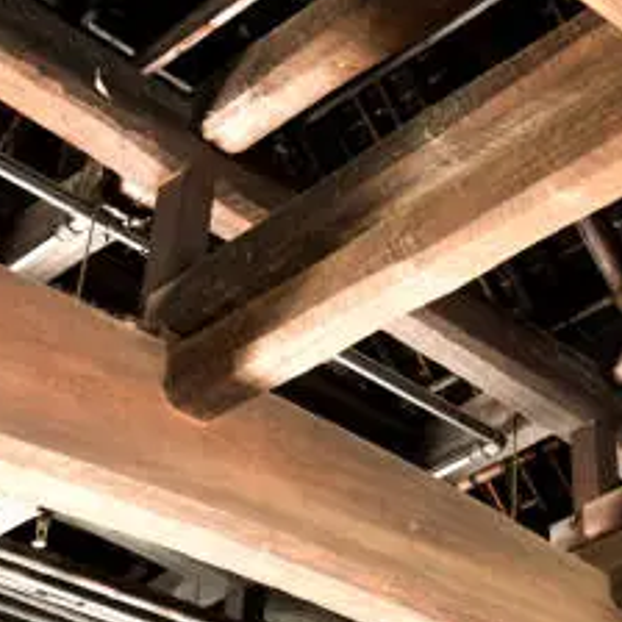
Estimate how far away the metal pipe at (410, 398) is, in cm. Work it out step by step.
Opposite edges: (340, 355), (503, 441)
Real size ≈ 41.3 cm
Apparent size = √((503 - 340)² + (441 - 355)²) = 184 px
Focal length ≈ 1710 px
Distance = focal length × real size / apparent size = 1710 × 41.3 / 184 = 383.8 cm
